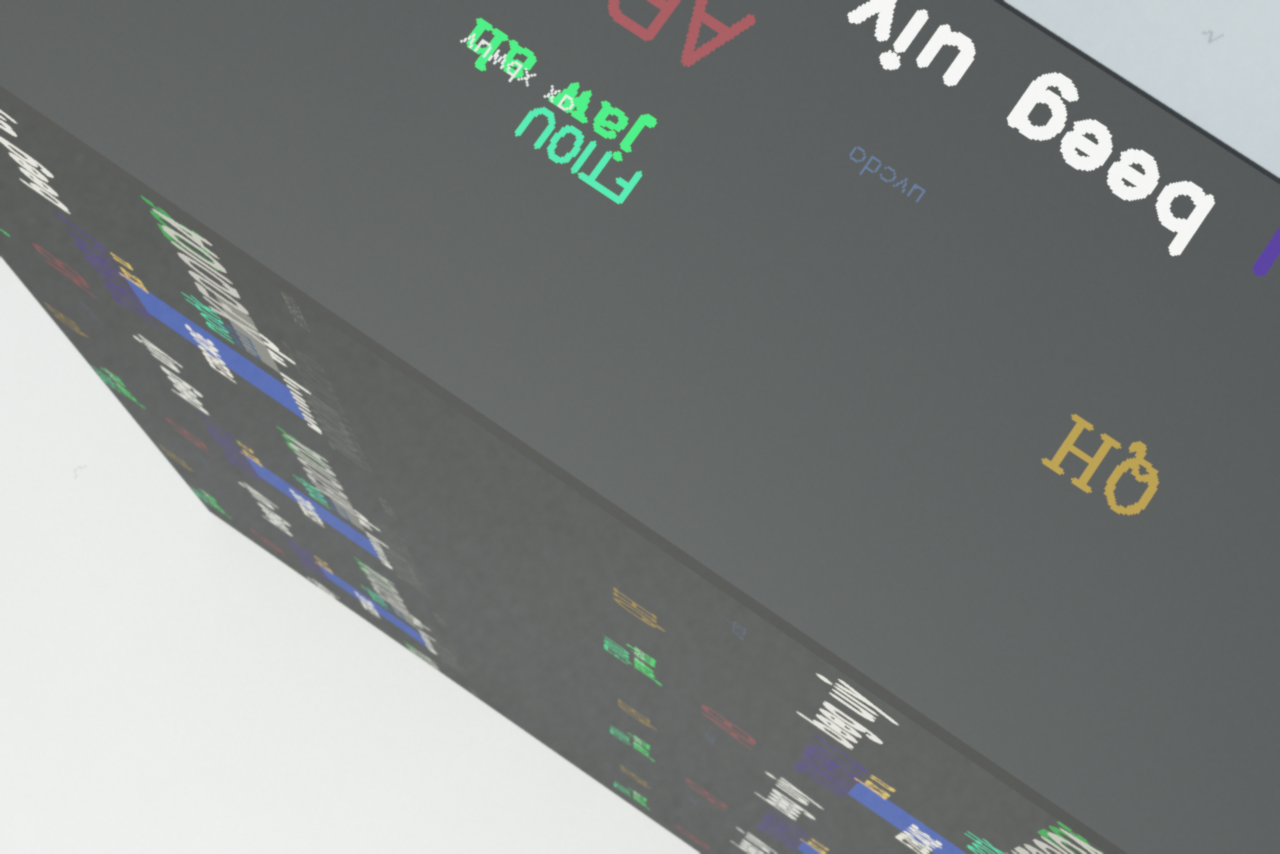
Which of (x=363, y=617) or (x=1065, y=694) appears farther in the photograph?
(x=363, y=617)

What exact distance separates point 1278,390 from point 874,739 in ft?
0.15

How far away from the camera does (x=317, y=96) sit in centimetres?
23.3

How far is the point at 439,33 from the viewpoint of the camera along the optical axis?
234mm

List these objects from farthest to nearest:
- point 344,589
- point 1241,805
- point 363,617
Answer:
point 363,617, point 344,589, point 1241,805

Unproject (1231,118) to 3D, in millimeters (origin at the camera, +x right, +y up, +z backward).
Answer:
(114, 59, -537)

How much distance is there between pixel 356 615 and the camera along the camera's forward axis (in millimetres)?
516

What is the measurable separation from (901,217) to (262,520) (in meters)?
0.24

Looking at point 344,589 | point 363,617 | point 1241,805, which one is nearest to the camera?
point 1241,805

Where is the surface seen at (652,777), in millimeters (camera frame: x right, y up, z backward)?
(2, -53, -425)

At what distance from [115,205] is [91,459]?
0.925 ft

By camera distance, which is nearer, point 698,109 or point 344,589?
point 698,109

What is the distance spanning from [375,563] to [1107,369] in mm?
188

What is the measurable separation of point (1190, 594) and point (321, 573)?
0.27 metres

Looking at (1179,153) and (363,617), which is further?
(363,617)

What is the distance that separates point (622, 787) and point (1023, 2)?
17.5 cm

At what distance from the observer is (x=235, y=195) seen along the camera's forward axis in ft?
0.76

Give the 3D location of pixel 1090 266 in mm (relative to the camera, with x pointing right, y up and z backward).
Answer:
(37, 13, -230)

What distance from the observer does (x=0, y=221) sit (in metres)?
0.31

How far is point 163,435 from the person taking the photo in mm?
432

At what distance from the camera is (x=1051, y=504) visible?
0.23m

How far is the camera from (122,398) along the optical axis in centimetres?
41.9

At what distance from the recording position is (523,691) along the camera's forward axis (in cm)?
43.4
